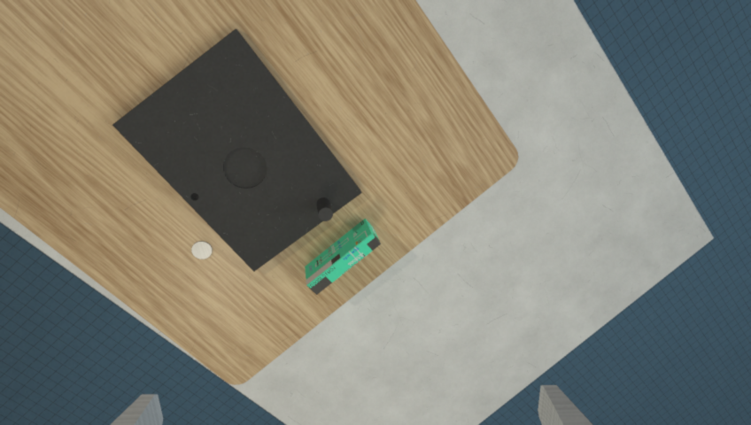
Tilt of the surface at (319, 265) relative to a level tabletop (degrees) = 90°
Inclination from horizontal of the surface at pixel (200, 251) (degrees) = 0°
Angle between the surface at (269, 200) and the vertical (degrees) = 90°
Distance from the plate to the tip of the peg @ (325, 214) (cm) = 3 centimetres
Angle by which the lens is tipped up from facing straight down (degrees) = 23°
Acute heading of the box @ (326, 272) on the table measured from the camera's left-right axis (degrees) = 38°
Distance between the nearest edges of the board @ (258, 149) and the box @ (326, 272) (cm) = 3 centimetres
